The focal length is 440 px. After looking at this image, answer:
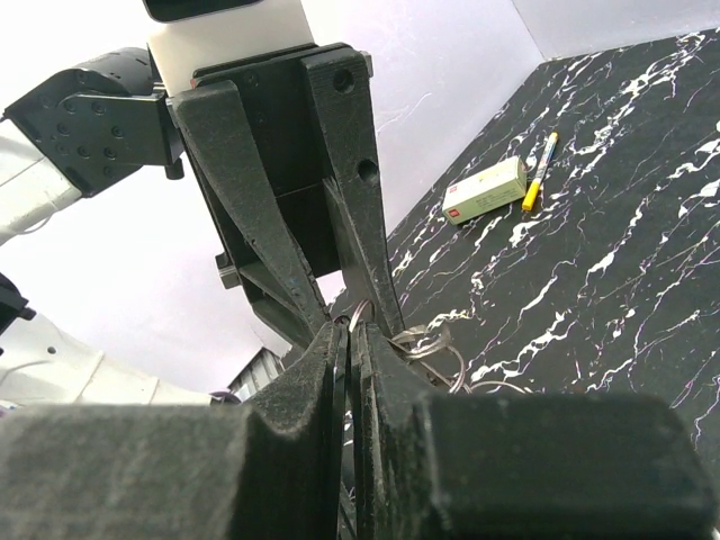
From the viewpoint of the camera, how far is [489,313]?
486 millimetres

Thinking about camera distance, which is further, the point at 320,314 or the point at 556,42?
the point at 556,42

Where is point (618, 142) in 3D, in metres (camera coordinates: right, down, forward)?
(0.307, -0.157, 0.523)

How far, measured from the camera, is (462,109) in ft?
2.569

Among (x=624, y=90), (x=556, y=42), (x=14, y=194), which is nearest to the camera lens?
(x=14, y=194)

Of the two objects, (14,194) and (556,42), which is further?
(556,42)

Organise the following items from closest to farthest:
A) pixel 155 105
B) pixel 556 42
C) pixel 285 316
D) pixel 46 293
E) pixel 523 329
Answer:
pixel 285 316 < pixel 155 105 < pixel 523 329 < pixel 46 293 < pixel 556 42

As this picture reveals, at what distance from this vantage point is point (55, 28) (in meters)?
0.551

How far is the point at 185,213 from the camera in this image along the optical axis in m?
0.674

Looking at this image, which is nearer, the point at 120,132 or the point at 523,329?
the point at 120,132

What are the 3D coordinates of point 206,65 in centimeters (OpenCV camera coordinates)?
(-5.6, -7.6, 16.1)

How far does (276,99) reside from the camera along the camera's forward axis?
0.162m

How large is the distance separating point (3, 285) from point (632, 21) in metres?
0.820

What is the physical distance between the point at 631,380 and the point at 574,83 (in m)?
0.514

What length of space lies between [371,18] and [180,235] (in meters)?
0.450

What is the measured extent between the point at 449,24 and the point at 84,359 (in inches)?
28.19

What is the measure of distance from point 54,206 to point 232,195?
0.596 feet

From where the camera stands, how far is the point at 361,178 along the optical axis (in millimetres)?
166

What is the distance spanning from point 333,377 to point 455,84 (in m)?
0.766

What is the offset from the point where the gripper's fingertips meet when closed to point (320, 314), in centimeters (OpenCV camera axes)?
(-0.6, -0.3, 0.7)

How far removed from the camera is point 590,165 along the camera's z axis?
52.9cm

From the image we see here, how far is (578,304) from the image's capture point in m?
0.417

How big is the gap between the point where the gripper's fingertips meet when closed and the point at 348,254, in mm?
35

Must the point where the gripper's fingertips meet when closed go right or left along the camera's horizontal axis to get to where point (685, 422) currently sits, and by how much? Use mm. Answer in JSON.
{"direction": "right", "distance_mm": 33}

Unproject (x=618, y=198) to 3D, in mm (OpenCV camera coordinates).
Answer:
(274, -81, 467)

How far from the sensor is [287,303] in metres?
0.175

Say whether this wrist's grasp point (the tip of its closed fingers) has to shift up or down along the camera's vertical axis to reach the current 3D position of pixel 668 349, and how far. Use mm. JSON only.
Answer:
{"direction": "down", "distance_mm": 41}
